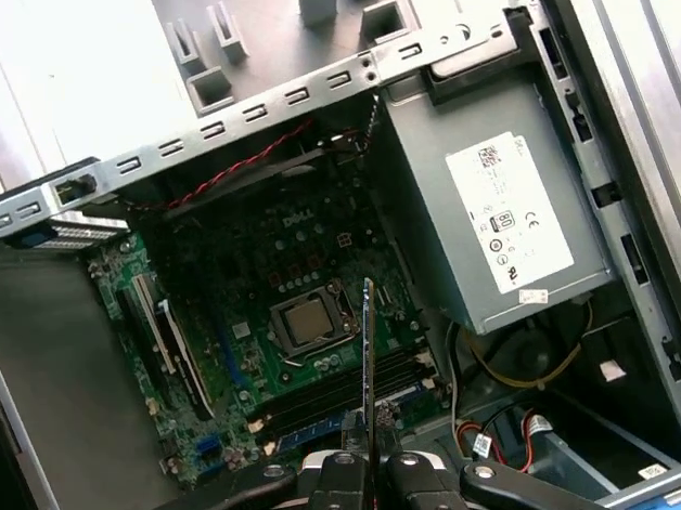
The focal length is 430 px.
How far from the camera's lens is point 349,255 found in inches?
14.38

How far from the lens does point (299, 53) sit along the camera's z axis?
375mm

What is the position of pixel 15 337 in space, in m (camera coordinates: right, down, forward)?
(-0.203, 0.052, 0.265)

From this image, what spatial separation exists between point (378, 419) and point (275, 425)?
0.752 feet

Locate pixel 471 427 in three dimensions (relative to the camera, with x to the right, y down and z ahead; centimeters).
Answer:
(10.5, 13.8, 34.1)

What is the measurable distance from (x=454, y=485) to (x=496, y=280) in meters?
0.138

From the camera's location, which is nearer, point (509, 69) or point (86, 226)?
point (509, 69)

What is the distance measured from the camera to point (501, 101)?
224 mm

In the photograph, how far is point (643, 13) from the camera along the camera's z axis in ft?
0.630

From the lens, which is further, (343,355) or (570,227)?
(343,355)

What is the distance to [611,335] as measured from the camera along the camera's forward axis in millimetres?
227

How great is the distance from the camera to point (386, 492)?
0.111m

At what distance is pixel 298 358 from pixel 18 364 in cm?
19.4

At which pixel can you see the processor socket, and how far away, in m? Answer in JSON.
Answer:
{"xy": [307, 323], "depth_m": 0.359}

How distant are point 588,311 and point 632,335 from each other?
0.072 metres

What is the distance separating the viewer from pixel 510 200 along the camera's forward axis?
224 mm

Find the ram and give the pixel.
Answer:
(367, 343)

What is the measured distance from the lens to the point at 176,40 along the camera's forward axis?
352 millimetres

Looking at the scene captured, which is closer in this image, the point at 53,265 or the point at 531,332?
the point at 53,265
